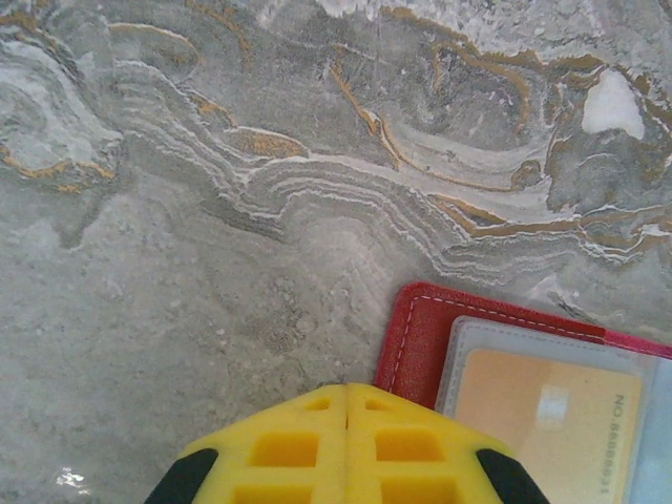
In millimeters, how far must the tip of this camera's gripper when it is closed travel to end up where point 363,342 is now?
15

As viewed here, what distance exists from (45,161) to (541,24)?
0.383 feet

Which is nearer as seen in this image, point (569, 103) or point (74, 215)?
point (74, 215)

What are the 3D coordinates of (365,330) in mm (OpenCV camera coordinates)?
(6, 18, 94)

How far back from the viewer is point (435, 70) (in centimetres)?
9.6

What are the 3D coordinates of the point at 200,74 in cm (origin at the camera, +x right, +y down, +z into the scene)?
(-2.8, -3.6, 8.2)

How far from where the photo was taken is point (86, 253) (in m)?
0.078

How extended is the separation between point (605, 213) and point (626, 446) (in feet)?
0.207

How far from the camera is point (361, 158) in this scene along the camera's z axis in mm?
92

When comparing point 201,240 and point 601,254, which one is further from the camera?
point 601,254

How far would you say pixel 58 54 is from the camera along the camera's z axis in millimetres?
75

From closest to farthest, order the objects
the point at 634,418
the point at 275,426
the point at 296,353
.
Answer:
the point at 275,426 < the point at 296,353 < the point at 634,418

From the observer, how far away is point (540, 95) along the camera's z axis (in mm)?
104

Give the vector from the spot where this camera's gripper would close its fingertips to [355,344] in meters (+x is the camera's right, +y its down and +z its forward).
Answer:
(0.002, -0.014, 0.001)

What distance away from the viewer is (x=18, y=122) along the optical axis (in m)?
0.074

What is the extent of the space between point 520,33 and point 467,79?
0.065 ft

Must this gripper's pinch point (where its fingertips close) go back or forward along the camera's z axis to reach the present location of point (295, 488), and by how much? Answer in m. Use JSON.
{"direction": "back", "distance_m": 0.036}

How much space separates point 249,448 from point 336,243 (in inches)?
1.77

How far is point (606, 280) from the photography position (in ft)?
0.371

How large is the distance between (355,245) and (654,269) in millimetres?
91

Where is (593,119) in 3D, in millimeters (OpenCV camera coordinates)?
(68, -36, 109)

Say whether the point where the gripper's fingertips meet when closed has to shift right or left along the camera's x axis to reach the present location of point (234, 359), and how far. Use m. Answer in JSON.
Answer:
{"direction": "left", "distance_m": 0.024}

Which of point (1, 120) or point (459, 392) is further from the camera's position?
point (459, 392)

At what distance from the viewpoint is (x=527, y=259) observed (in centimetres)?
10.6

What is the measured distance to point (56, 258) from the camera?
7.7 centimetres

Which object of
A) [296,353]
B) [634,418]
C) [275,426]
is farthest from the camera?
[634,418]

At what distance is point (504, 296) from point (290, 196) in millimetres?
59
